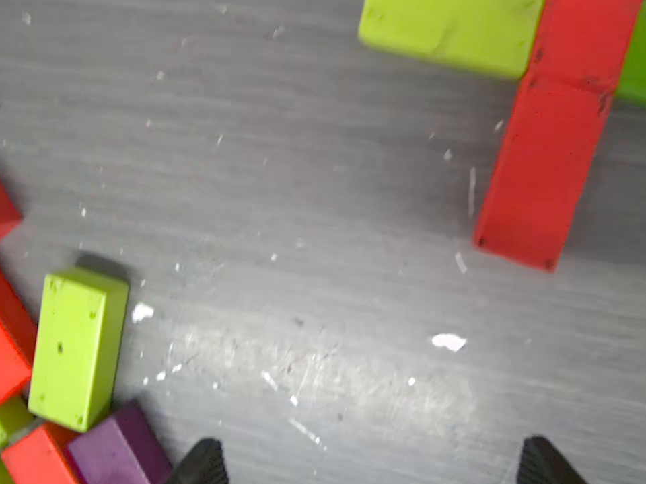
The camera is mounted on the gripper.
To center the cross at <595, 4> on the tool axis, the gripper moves 3 inches to the right and 3 inches up.
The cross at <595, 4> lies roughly 6 inches from the fingertips.
